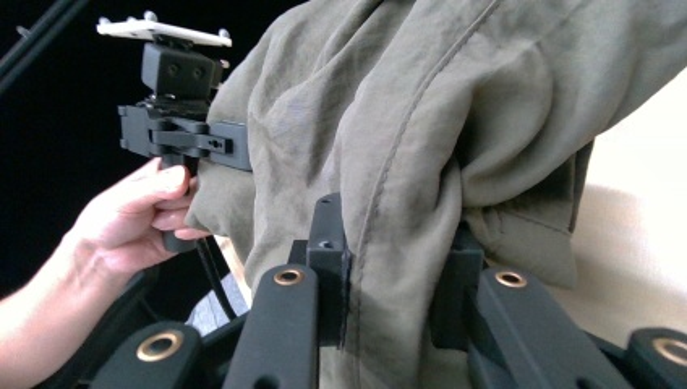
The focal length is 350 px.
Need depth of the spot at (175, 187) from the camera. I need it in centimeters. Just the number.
22.9
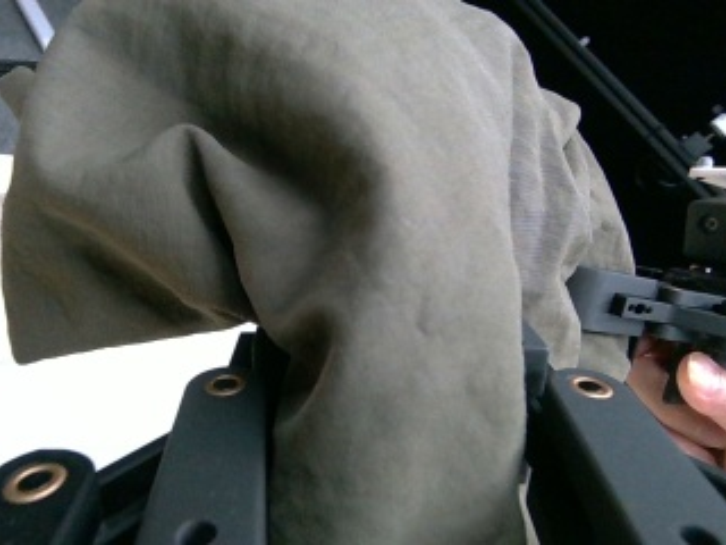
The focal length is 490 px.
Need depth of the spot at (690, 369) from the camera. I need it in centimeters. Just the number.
19.6
